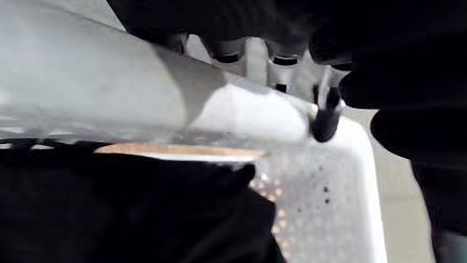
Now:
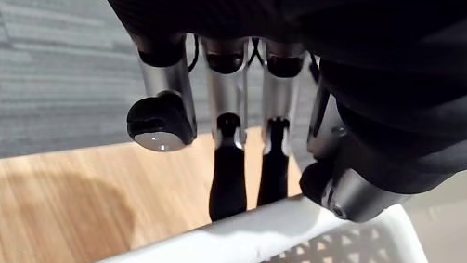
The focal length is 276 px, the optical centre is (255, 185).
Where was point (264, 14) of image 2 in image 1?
on the gripper
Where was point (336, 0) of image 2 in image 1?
on the gripper
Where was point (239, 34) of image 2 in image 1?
on the gripper
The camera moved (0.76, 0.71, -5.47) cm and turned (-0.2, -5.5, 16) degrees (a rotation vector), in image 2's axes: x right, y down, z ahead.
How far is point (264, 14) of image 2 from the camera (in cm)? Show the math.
Same point in image 1: it moves with the camera, so can't triangulate
Estimated depth ≈ 6.8 cm
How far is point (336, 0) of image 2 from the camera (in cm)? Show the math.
Same point in image 1: it moves with the camera, so can't triangulate
Estimated depth ≈ 4.8 cm
